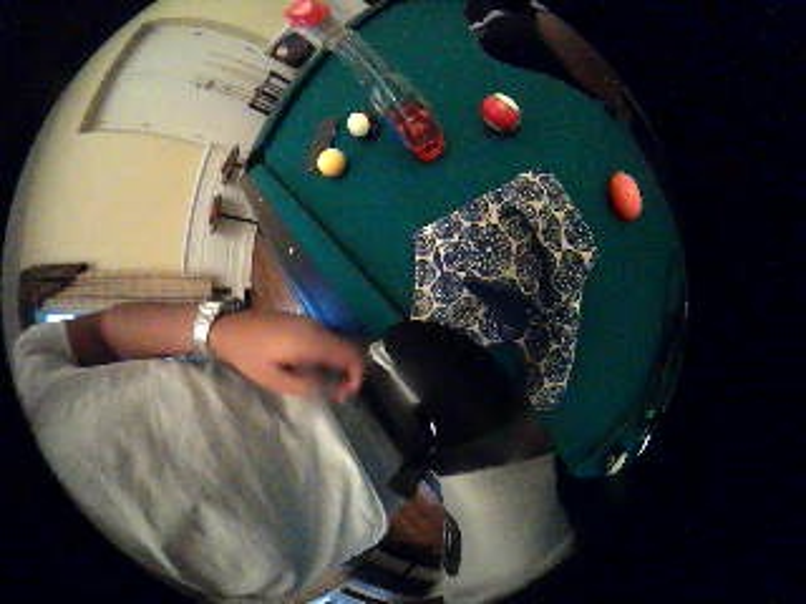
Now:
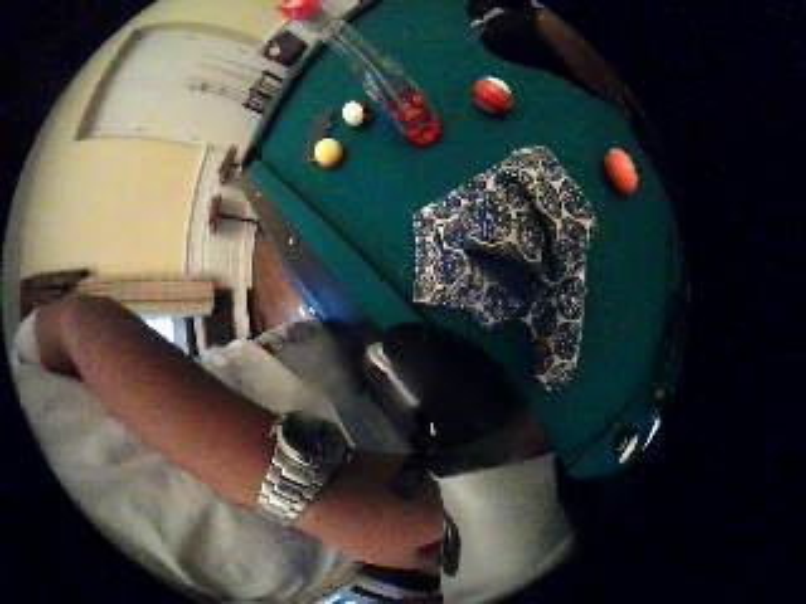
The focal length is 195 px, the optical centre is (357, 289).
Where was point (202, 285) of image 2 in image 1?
[201, 284]
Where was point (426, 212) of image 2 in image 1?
[427, 231]
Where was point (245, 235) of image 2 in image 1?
[245, 235]
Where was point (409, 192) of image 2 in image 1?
[410, 209]
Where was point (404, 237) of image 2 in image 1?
[404, 255]
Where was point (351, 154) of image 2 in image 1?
[354, 166]
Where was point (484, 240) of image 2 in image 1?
[484, 275]
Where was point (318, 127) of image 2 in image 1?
[322, 134]
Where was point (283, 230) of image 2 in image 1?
[284, 238]
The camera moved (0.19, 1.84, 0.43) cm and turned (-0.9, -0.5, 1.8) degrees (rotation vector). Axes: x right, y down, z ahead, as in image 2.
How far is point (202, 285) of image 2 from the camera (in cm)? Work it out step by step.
In image 1: (201, 284)
Lens distortion: too large to triangulate
Depth ~ 171.5 cm
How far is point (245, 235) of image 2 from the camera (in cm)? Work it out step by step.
In image 1: (245, 235)
Lens distortion: too large to triangulate
Depth ~ 214.2 cm
